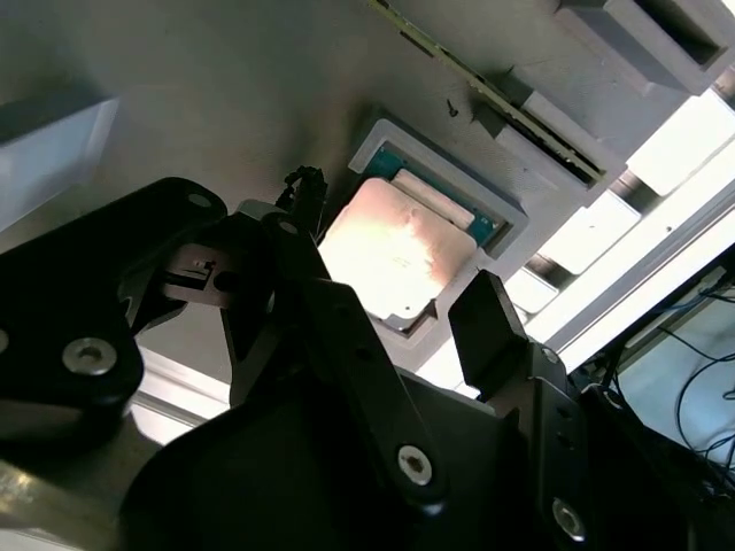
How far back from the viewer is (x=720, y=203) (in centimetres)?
15.8

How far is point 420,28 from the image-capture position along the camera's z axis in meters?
0.124

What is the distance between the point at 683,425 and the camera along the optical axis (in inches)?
50.91

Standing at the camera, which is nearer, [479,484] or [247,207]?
[479,484]

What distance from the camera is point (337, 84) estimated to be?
0.434 ft

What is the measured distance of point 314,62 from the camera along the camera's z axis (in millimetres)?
129

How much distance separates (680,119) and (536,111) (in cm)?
6.5

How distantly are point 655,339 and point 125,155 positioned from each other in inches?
49.94

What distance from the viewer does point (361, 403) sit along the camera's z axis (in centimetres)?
7.0

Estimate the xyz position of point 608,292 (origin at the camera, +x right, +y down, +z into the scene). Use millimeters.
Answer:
(96, 8, 179)

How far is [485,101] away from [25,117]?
121 mm

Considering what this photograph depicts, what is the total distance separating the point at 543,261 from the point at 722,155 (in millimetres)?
66

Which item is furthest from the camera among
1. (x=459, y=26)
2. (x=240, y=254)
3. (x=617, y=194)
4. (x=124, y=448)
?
(x=617, y=194)

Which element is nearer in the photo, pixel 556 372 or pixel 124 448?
pixel 124 448

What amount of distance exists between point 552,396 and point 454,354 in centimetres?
10.0

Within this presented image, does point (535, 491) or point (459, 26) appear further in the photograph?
point (459, 26)

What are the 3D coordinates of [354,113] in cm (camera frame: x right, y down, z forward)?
(-0.4, -4.8, 13.7)

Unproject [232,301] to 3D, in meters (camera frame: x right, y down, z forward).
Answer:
(-0.031, 0.007, 0.107)

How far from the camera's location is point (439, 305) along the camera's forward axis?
0.174 meters

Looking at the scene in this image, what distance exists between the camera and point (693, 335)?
1.099 meters

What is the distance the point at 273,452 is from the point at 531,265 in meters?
0.137

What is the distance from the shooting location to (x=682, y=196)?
0.515 feet

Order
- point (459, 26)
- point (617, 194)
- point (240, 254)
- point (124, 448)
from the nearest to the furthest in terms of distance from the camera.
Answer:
1. point (124, 448)
2. point (240, 254)
3. point (459, 26)
4. point (617, 194)
